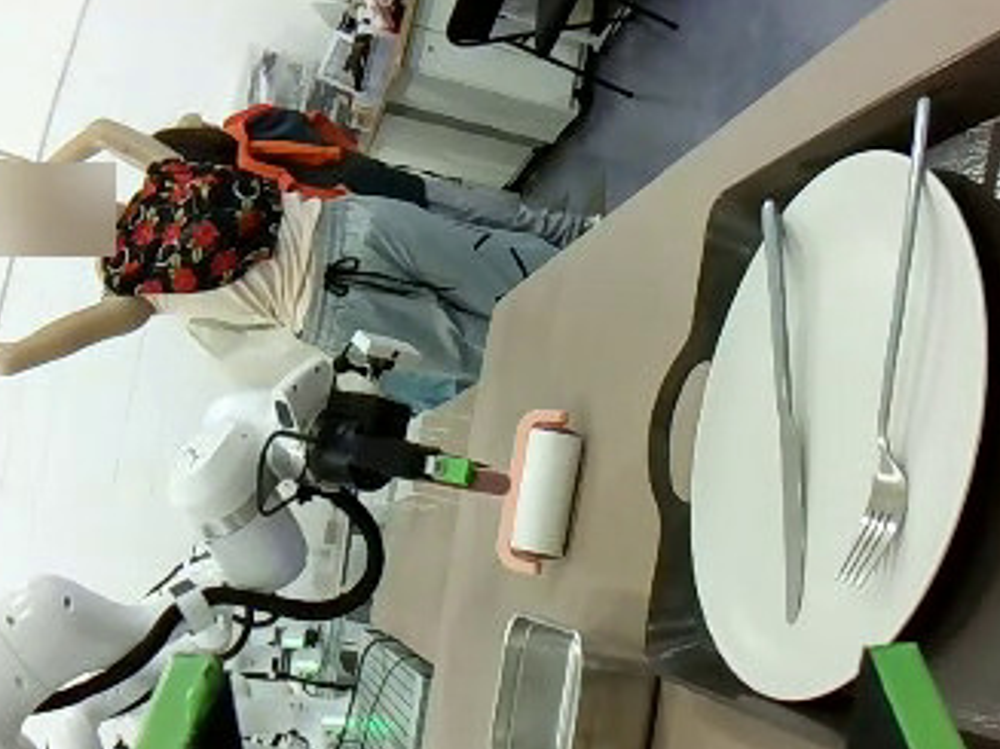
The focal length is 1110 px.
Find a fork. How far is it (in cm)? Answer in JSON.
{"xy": [882, 521], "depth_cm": 45.3}
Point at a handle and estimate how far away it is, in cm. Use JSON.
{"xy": [922, 117], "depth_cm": 44.4}
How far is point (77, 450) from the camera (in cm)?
394.5
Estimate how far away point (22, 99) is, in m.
3.902
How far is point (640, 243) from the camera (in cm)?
87.7
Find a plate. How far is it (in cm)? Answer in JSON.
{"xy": [842, 224], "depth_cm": 52.4}
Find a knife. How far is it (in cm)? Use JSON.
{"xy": [772, 224], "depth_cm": 57.7}
